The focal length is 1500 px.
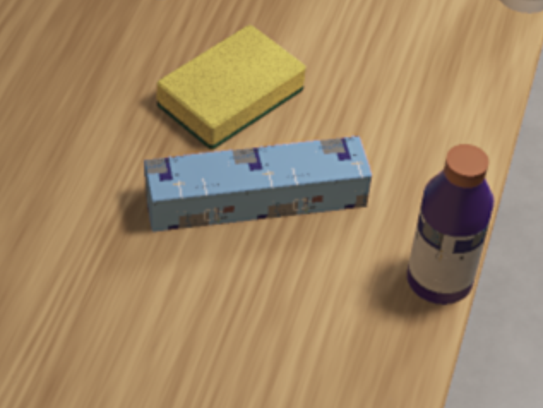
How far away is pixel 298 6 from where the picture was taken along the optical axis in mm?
1361

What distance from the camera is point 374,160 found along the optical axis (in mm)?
1244

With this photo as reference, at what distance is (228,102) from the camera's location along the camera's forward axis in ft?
4.055

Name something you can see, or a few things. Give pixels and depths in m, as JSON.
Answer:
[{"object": "box", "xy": [256, 184], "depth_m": 1.167}, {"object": "bottle", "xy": [451, 228], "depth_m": 1.083}]

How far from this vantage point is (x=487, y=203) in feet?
3.550

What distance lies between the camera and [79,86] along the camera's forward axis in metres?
1.280

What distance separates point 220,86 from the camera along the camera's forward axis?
1.247 m

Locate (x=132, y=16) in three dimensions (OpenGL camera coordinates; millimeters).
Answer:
(-125, 169, -1340)

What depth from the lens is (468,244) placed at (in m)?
1.097

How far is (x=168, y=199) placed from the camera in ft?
3.783
